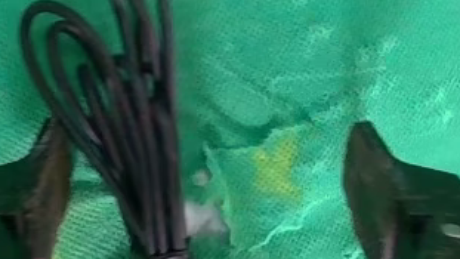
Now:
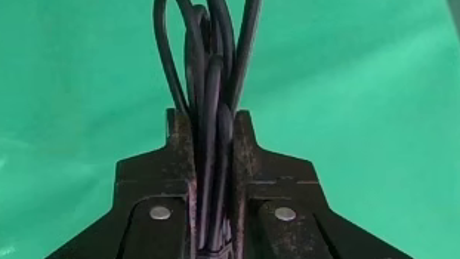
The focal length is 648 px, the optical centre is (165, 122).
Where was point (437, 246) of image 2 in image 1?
out of view
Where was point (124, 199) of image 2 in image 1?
on the gripper
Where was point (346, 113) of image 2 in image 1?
out of view
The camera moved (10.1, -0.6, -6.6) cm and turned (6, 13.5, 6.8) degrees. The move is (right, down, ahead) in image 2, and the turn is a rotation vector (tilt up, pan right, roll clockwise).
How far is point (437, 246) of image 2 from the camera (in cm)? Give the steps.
In image 1: out of view, so can't triangulate
Depth by eye ≈ 36.8 cm
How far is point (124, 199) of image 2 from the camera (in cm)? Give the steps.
In image 1: it moves with the camera, so can't triangulate
Depth by eye ≈ 12.3 cm
